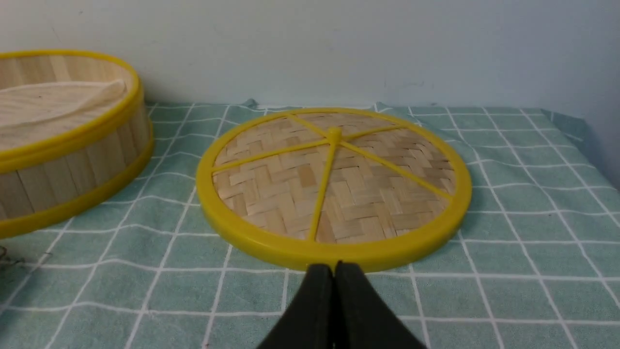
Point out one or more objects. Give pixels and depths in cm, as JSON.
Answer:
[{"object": "lid", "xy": [334, 194], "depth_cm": 36.4}, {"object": "basket", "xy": [68, 155], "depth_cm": 35.6}]

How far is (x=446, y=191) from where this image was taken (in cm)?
38.4

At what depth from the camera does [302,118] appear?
0.489m

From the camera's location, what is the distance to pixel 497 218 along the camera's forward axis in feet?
1.257

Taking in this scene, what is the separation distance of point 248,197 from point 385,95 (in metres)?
0.275

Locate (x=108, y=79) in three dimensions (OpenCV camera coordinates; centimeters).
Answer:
(-24.3, -11.9, 50.9)

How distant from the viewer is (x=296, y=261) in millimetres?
325

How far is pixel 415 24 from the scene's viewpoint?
20.33 inches

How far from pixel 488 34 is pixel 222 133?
13.12 inches

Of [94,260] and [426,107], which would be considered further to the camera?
[426,107]

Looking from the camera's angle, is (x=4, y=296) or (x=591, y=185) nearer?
(x=4, y=296)

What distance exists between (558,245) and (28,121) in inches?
20.30

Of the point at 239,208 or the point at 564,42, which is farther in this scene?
the point at 564,42

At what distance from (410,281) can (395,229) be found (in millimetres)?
42

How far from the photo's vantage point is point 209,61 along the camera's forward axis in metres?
0.543

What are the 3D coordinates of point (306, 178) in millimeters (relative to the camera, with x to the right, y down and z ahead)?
(-11, -4, 381)

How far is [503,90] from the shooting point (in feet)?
1.852

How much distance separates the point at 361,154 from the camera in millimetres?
406
